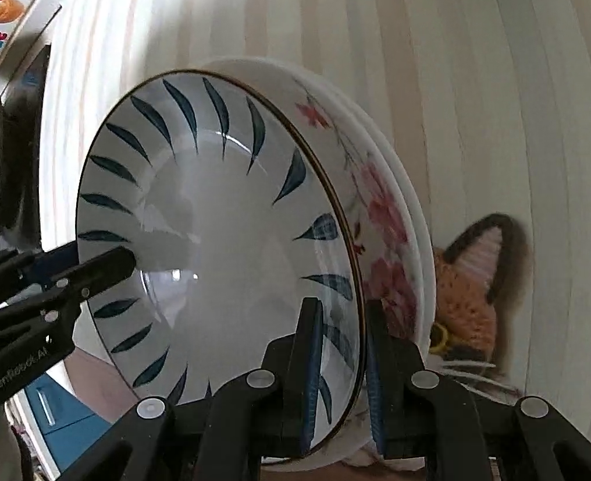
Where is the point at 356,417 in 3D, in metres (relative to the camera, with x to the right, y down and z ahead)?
(0.022, 0.069, 0.126)

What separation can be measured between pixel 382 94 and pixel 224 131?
0.07 m

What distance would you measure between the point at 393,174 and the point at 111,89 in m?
0.27

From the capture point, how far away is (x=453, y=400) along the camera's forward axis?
0.06m

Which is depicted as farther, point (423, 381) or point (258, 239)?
point (258, 239)

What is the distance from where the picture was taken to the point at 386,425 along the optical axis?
0.208 feet

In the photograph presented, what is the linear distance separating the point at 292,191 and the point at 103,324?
0.472 ft

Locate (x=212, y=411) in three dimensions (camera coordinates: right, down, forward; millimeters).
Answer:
(-18, 35, 67)

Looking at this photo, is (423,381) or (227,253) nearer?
(423,381)

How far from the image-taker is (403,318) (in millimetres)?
108

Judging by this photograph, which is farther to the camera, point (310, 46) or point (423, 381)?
point (310, 46)

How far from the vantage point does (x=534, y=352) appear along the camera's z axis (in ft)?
0.43

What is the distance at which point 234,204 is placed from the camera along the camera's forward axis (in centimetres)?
15.0

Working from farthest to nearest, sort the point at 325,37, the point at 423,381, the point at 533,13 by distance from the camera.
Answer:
the point at 325,37
the point at 533,13
the point at 423,381

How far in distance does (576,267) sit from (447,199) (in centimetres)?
6.7

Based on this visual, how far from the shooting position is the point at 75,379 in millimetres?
371

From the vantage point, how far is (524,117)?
12.3 cm

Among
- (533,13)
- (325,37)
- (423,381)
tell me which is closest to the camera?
(423,381)

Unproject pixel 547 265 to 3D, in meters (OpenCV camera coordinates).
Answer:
(0.106, 0.012, 0.126)

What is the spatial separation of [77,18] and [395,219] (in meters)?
0.43

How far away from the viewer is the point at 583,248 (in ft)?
0.38

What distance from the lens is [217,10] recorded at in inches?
7.69

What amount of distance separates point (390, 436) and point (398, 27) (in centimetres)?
16.6
